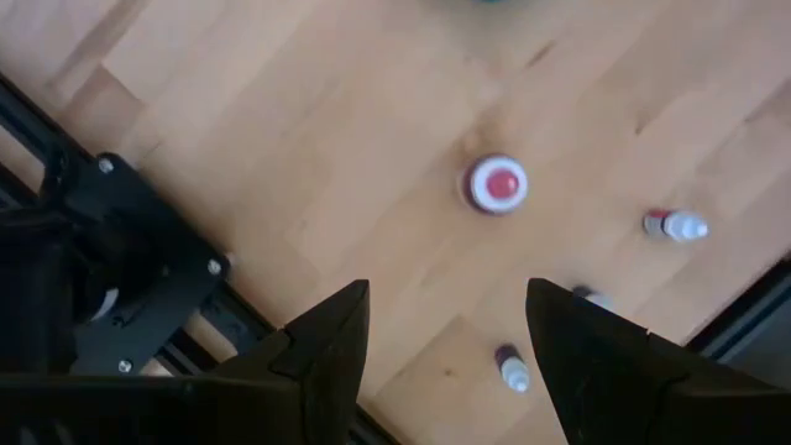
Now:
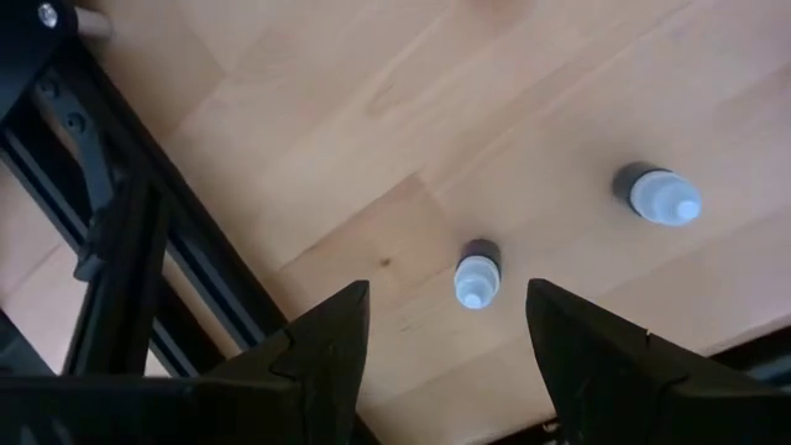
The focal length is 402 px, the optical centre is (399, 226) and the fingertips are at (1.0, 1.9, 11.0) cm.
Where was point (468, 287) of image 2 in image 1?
[515, 379]
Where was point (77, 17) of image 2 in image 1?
[229, 262]
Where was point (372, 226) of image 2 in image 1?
[435, 353]
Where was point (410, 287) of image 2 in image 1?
[468, 384]
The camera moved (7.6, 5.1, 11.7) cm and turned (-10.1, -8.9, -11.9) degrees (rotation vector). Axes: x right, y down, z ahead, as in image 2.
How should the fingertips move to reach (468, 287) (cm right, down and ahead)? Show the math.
In image 1: (515, 379)
Lens distortion: small
Without the rotation = (515, 379) rotated by (10.1, 8.9, 11.9) degrees = (550, 335)
Disparity in x = 550 - 468 = 82 px
Pixels from centre = 550 - 399 = 151 px
Depth = (focal length * move right - pixels from centre * move ahead) / disparity = (402 * 7.6 - 151 * 11.7) / 82 = (3055.2 - 1766.7) / 82 = 1288.5 / 82 = 15.7 cm
Right of the camera = (x - centre x) * depth / focal length = (468 - 399) * 15.7 / 402 = 2.7 cm
Down from the camera = (y - centre y) * depth / focal length = (287 - 226) * 15.7 / 402 = 2.4 cm
From the fingertips = (right, down, depth) - fingertips = (2.7, 2.4, 15.7) - (1.0, 1.9, 11.0) = (1.7, 0.5, 4.7) cm
Between the fingers? no
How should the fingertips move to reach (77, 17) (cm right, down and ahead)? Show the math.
In image 1: (229, 262)
Lens distortion: small
Without the rotation = (229, 262) rotated by (10.1, 8.9, 11.9) degrees = (301, 163)
Disparity in x = 301 - 77 = 224 px
Pixels from centre = 301 - 399 = -98 px
Depth = (focal length * move right - pixels from centre * move ahead) / disparity = (402 * 7.6 - (-98) * 11.7) / 224 = (3055.2 - (-1146.6)) / 224 = 4201.8 / 224 = 18.8 cm
Right of the camera ~ -15.3 cm
Down from the camera ~ -9.9 cm
From the fingertips = (right, down, depth) - fingertips = (-15.3, -9.9, 18.8) - (1.0, 1.9, 11.0) = (-16.3, -11.8, 7.8) cm
Between the fingers? no
